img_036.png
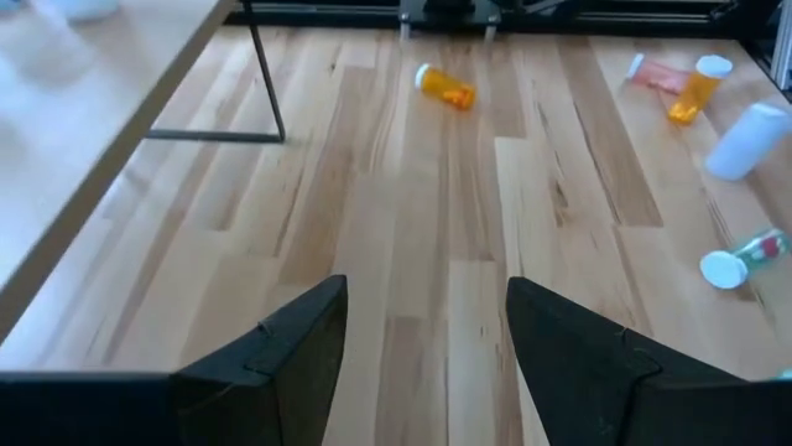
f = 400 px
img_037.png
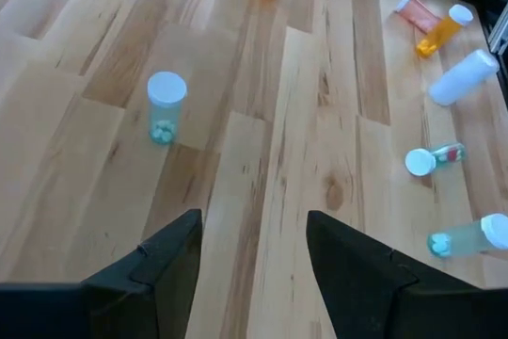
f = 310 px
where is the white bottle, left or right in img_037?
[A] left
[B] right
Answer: [B]
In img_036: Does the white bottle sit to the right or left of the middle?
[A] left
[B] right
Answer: [B]
